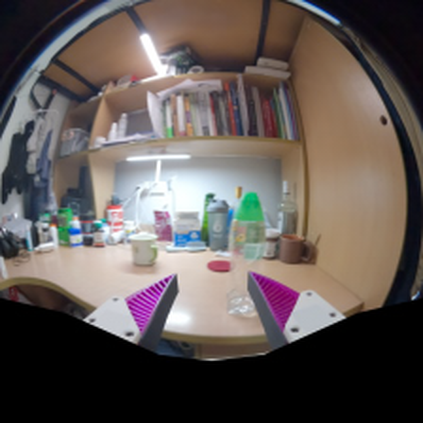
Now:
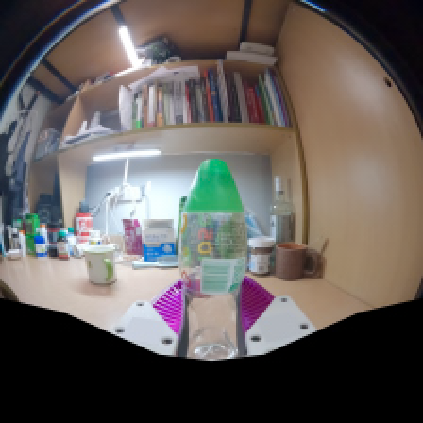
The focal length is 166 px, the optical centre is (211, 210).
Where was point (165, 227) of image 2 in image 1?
[192, 218]
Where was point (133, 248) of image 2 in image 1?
[163, 235]
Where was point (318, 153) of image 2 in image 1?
[318, 166]
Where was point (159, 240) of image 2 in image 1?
[187, 229]
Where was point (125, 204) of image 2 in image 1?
[152, 197]
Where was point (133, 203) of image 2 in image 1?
[160, 195]
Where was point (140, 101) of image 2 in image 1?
[169, 109]
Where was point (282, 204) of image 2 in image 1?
[288, 204]
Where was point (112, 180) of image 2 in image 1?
[140, 175]
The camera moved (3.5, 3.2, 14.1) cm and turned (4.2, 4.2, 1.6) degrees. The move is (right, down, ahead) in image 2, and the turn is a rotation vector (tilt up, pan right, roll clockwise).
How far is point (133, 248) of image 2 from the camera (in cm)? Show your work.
Same point in image 1: (163, 235)
Lens distortion: too large to triangulate
Depth by eye ≈ 62.4 cm
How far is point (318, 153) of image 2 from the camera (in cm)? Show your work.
Same point in image 1: (318, 166)
Lens distortion: too large to triangulate
Depth by eye ≈ 38.5 cm
